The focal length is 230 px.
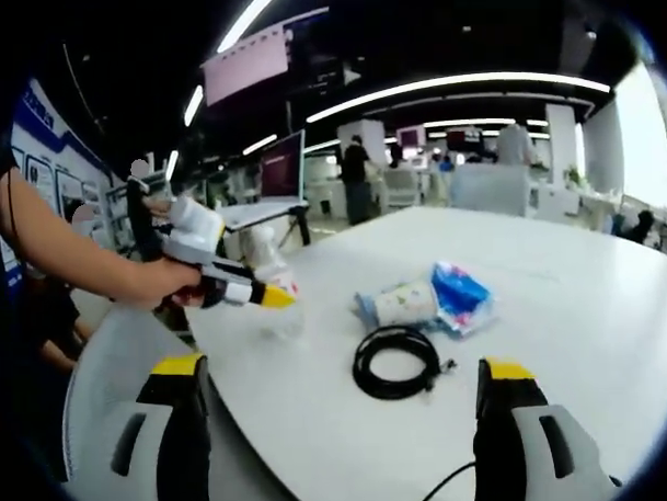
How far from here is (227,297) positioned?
24.7cm

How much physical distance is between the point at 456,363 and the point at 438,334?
0.245ft

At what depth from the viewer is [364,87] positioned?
12.239 ft

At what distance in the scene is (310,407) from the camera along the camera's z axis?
8.64 inches

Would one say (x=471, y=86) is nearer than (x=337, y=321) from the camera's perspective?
No

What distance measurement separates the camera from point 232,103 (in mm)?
691

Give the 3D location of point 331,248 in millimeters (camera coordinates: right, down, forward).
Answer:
(-7, -7, 734)

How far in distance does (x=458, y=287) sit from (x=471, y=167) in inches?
45.46

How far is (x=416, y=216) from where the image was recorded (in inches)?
38.75

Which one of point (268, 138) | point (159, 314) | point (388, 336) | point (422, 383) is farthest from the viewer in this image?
point (268, 138)

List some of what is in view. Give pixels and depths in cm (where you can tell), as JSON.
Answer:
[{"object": "coiled black cable", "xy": [393, 363]}, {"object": "round white table", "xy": [591, 320]}, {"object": "paper cup", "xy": [402, 303], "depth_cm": 29.4}, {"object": "bottle", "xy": [267, 255], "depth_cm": 31.0}, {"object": "blue packet", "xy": [458, 300], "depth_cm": 31.8}]

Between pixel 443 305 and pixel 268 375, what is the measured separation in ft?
0.935

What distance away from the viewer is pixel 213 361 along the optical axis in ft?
0.995

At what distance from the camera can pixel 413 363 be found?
0.259m

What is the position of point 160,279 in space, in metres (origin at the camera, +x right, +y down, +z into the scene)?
(-0.204, 0.031, 0.217)

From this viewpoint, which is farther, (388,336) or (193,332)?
(193,332)

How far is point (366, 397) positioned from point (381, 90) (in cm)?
470.3

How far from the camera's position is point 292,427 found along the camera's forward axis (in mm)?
194
